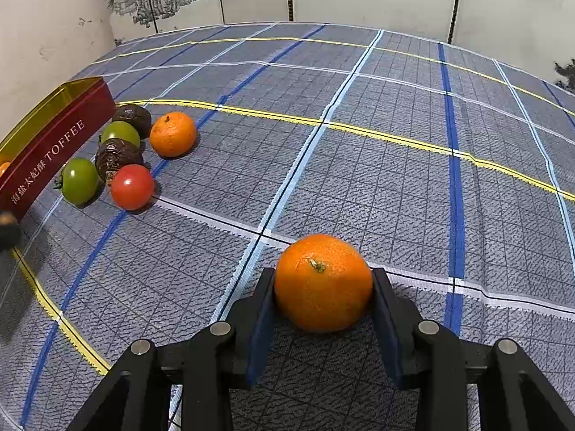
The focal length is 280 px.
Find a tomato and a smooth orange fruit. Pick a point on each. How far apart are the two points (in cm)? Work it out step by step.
Tomato: at (132, 185), depth ≈ 14.1 cm
Smooth orange fruit: at (323, 280), depth ≈ 9.7 cm
Offset in the image plane ≈ 12.5 cm
Depth offset = 14.1 − 9.7 = 4.4 cm
Distance = √(offset in the image plane² + depth offset²) = √(12.5² + 4.4²) = 13.3 cm
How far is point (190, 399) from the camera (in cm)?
4.7
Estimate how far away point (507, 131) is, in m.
0.214
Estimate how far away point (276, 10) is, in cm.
75.7
